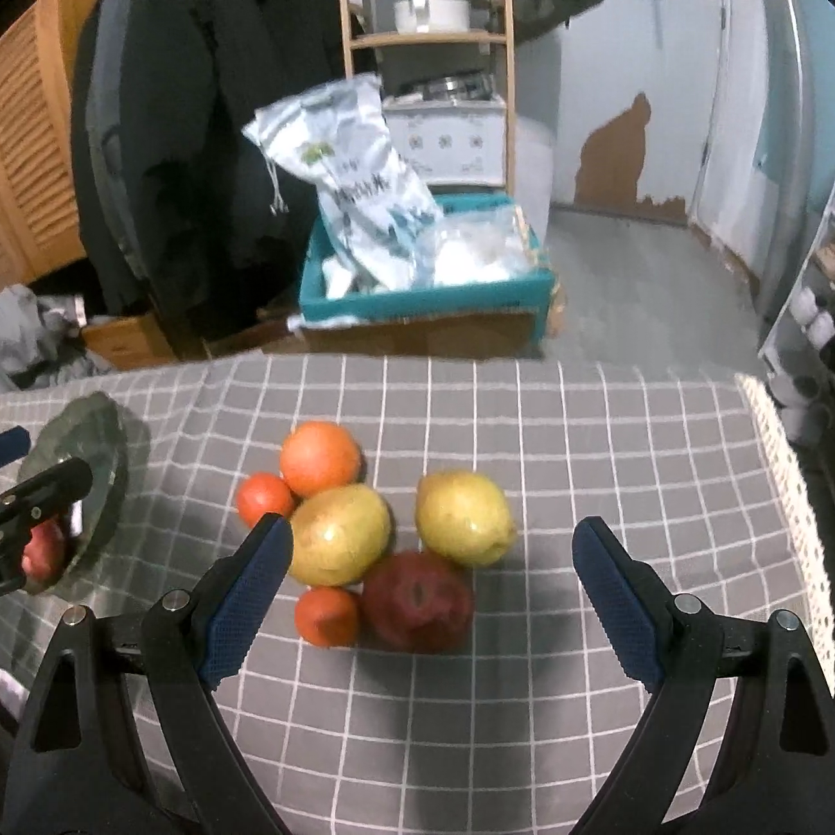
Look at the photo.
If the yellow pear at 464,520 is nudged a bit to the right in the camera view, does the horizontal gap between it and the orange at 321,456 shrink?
no
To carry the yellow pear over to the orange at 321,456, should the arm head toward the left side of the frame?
yes
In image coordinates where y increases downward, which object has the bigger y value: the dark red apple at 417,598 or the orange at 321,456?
the dark red apple
